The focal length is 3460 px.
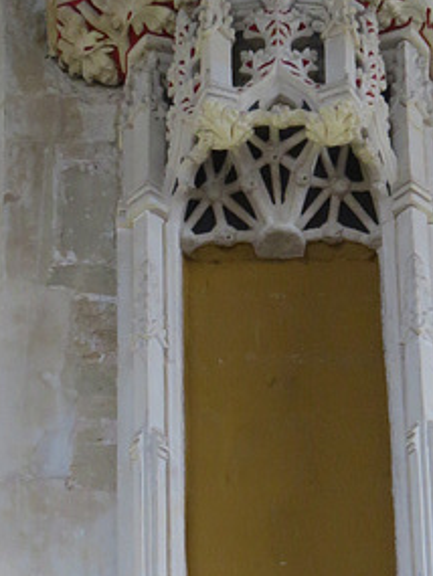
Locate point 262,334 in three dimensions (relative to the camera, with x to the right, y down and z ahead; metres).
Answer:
(0.14, 0.14, 10.74)

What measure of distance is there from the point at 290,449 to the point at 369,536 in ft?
1.27

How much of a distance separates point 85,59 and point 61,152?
0.34m

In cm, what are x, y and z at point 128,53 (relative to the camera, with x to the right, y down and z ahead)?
(-28, -76, 1124)

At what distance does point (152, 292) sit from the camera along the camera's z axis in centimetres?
1061

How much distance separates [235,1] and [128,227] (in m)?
0.82

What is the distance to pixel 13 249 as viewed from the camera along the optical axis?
10989 millimetres

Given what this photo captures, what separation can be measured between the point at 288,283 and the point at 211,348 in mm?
341

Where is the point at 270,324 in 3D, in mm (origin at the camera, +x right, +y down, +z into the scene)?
(167, 113, 10768)

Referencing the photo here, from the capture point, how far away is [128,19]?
11.2 metres

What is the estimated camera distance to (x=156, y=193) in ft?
35.5

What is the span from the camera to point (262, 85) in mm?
10743

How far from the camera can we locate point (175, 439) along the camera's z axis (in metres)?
10.4

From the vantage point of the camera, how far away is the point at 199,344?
35.1ft

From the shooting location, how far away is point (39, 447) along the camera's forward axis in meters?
10.5

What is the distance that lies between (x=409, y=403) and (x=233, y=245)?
84cm

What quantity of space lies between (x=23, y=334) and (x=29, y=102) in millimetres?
925

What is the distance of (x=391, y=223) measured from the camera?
10.8 meters
